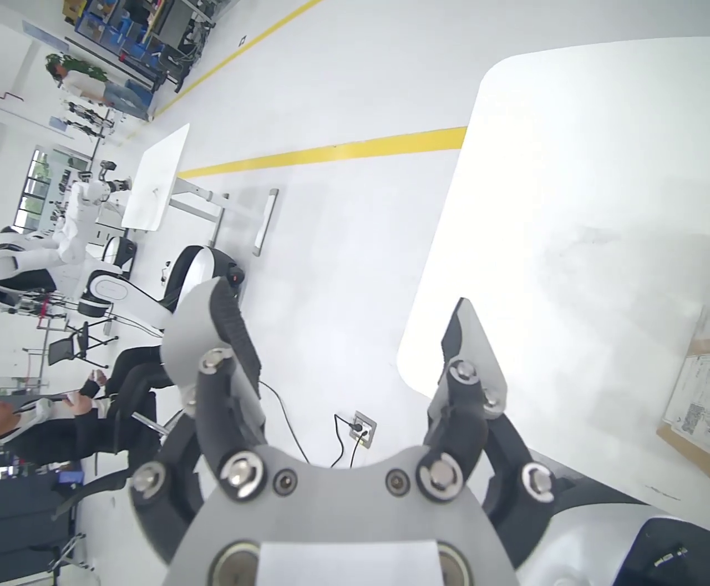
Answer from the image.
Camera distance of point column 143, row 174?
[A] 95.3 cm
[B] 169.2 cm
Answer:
B
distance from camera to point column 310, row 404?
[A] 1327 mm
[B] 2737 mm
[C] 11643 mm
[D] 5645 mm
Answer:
A
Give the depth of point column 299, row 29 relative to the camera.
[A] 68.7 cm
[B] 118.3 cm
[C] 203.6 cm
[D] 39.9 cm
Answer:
C
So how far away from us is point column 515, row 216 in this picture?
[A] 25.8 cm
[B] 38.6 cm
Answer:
B
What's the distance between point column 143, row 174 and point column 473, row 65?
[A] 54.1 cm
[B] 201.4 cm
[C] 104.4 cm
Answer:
B
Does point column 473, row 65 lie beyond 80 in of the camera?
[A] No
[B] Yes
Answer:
A
